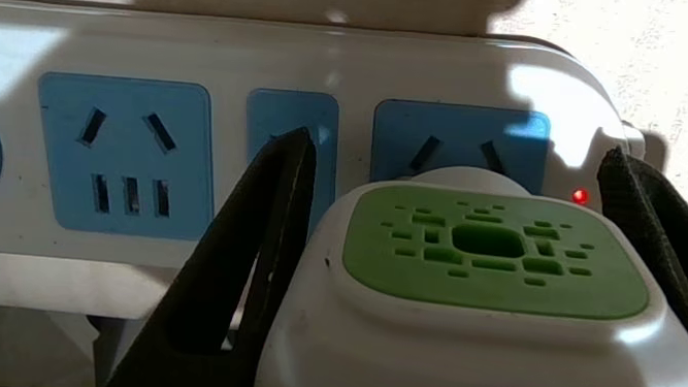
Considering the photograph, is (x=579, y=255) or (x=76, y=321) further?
(x=76, y=321)

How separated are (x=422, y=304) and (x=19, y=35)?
11.3 cm

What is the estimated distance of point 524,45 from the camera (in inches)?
5.34

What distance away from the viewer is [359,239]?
0.278ft

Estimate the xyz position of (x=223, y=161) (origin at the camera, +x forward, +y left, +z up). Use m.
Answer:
(0.148, 0.026, 0.007)

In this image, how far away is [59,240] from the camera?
0.534 ft

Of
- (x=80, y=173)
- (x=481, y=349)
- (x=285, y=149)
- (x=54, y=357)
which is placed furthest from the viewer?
(x=54, y=357)

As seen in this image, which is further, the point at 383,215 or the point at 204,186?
the point at 204,186

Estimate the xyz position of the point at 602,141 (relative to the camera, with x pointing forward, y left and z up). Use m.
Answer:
(0.133, -0.053, 0.011)

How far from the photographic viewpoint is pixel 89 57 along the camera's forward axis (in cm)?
14.4

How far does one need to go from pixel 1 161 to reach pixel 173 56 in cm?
4.9

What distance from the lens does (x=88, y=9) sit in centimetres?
15.0

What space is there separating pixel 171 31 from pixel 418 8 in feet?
0.175

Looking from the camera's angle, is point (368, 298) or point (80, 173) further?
point (80, 173)

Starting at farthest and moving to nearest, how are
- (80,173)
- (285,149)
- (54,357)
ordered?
(54,357)
(80,173)
(285,149)

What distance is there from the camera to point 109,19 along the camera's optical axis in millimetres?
146

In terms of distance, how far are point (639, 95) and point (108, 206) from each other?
4.94 inches

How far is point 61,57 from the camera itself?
0.144 meters

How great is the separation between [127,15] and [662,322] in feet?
0.405

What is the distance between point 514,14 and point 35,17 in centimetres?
10.3

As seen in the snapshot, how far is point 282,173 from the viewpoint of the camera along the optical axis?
11.7 centimetres

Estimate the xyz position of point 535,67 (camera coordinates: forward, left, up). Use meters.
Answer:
(0.131, -0.038, 0.025)

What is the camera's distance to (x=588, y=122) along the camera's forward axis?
0.434 ft
